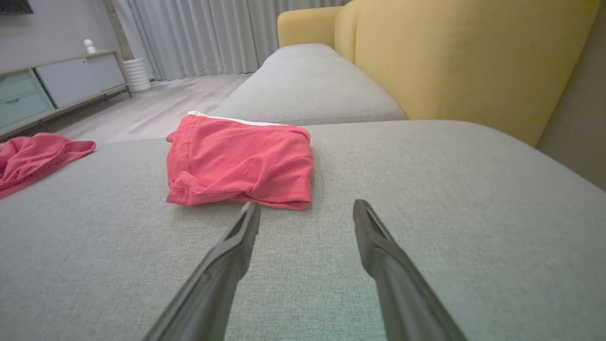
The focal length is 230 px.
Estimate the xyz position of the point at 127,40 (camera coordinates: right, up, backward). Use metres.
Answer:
(-2.169, 1.842, -2.766)

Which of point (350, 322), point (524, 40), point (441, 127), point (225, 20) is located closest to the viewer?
point (350, 322)

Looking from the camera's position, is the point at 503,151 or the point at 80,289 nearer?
the point at 80,289

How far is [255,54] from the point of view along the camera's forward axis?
334.3 cm

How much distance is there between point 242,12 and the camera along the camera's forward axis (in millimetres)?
3039

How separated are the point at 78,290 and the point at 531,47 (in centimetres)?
77.5

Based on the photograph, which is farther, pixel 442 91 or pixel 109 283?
pixel 442 91

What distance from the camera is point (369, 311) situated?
0.153 metres

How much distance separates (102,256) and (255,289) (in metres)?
0.144

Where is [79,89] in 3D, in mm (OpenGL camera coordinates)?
(-2007, 897, -1992)

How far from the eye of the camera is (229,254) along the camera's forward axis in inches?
3.04

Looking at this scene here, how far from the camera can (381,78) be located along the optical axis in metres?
0.892

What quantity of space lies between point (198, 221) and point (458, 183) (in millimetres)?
270

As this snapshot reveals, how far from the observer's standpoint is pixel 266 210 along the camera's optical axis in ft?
0.743

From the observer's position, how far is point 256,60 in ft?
11.105

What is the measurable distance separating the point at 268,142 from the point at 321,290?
0.159 metres

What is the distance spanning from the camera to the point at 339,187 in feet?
0.826

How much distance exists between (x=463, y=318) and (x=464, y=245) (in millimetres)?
62

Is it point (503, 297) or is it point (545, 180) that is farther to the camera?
point (545, 180)

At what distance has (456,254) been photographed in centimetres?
18.0

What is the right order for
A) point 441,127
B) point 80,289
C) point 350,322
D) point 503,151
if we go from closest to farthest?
point 350,322 < point 80,289 < point 503,151 < point 441,127

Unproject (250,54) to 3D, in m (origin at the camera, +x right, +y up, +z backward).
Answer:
(-0.770, 1.958, -3.335)

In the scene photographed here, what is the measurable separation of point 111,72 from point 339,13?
239.0cm
